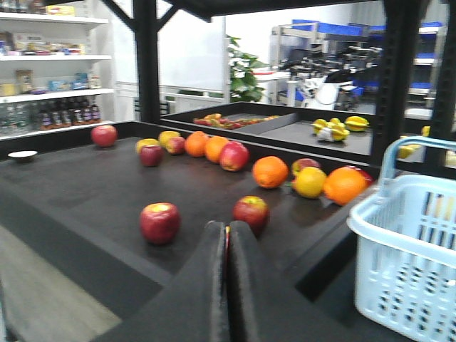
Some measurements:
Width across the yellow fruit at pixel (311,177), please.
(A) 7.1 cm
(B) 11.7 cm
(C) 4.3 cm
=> A
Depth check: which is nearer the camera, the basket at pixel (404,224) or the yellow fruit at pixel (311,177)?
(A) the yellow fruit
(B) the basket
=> B
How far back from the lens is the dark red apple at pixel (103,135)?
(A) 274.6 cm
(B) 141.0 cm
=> B
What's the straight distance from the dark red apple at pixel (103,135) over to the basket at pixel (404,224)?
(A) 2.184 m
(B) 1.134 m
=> B
